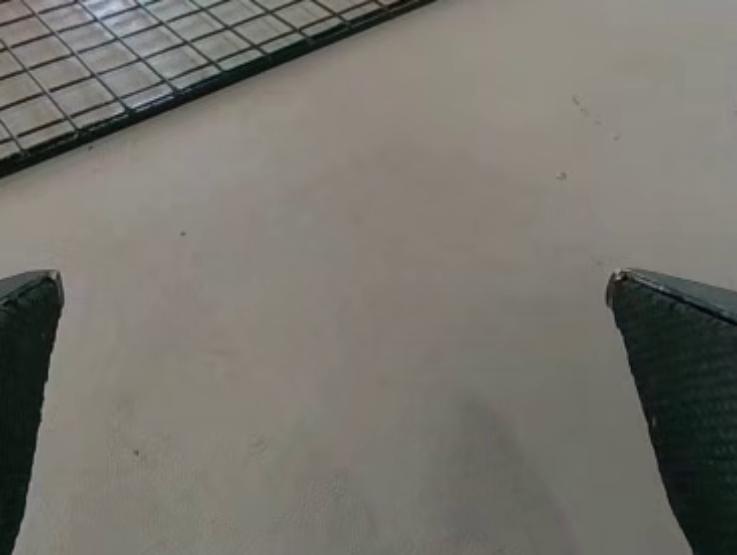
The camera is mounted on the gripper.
Q1. Depth reading at the point at 258,437?
A1. 0.142 m.

Q2. Please tell me the depth of the point at 703,312 as seen from the camera.
A2. 0.087 m.

Q3. The point at 103,63 — depth?
A3. 0.206 m.

Q4. Estimate how far from the lens the point at 671,290 is.
A4. 0.094 m.

Q5. Work out how much farther the point at 338,111 lies from the camera than the point at 545,471 does.
A5. 0.065 m.

Q6. How far away does the point at 557,71 sit from the point where this was shot?
A6. 0.224 m.

Q7. how far the point at 338,111 from the point at 703,312
A7. 0.135 m.

